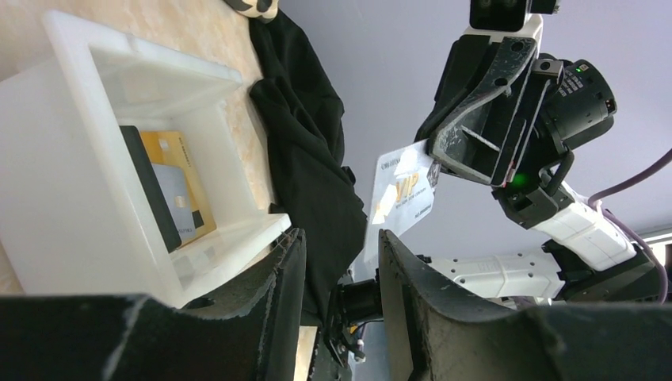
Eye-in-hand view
(1) Tell me which is closer to the gripper: the white card at (402, 194) or the white tray at (71, 206).
Solution: The white card
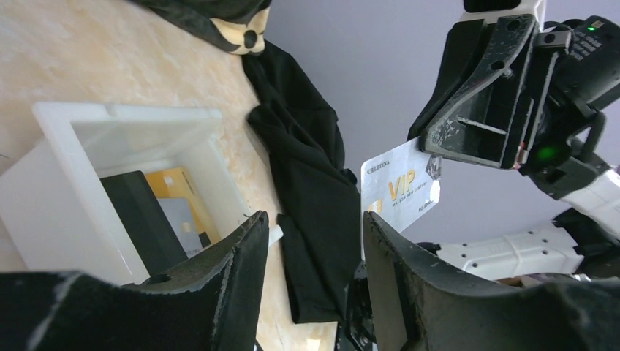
(2) Tell me which is closer to the gripper: the white VIP card at (398, 189) or the white tray at (62, 142).
Solution: The white VIP card
